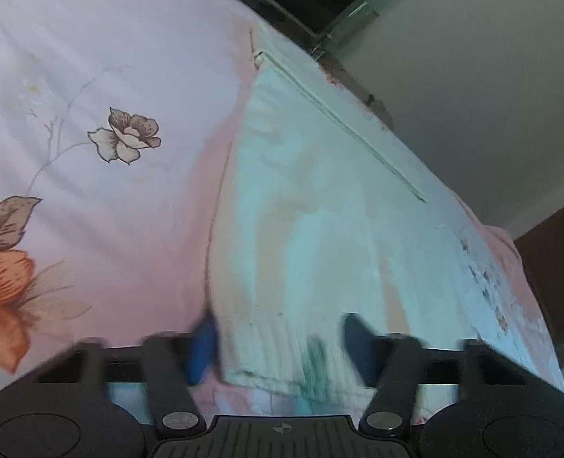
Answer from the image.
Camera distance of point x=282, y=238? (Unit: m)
0.194 m
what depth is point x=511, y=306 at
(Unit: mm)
655 mm
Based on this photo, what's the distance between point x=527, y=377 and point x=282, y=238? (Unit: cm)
14.6 cm
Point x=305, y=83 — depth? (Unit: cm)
41.8 cm
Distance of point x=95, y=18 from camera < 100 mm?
No
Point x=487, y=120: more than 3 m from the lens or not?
No
